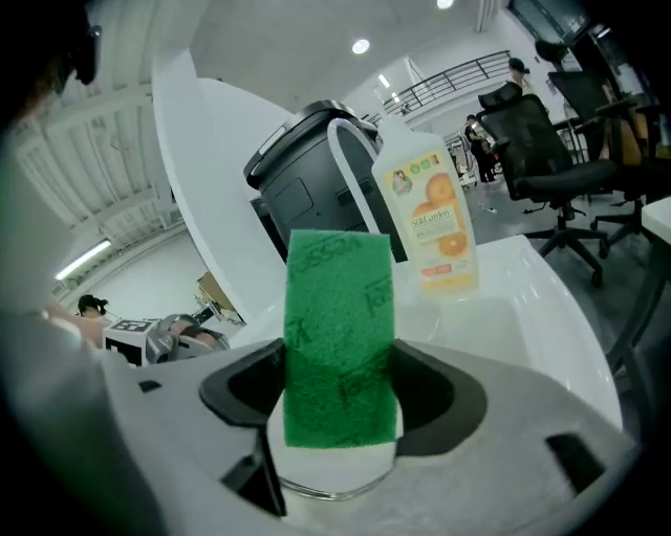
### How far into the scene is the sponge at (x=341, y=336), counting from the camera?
9.8 cm

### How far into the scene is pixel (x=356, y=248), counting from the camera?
10.5 cm

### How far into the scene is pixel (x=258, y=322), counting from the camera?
48.0 cm

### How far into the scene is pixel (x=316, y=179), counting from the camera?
50.6 cm

